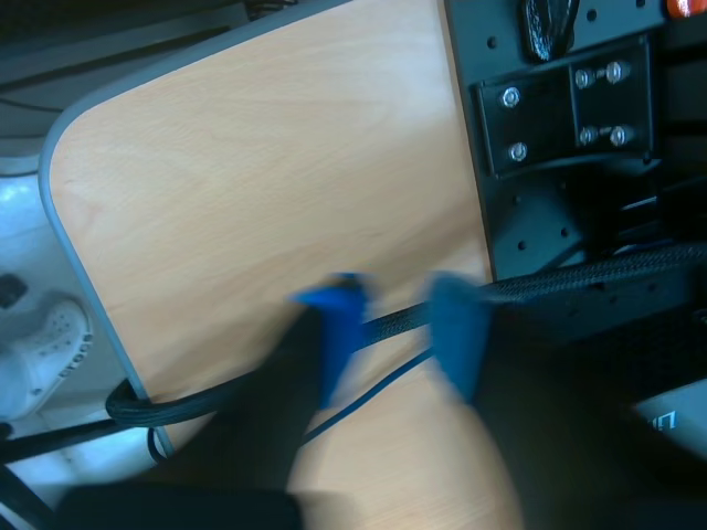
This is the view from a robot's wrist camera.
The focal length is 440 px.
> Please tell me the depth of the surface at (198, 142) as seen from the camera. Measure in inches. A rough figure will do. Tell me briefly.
It's 9 inches away.
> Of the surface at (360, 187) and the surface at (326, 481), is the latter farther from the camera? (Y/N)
Y
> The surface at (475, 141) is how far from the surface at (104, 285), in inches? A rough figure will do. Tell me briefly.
It comes to 9 inches.
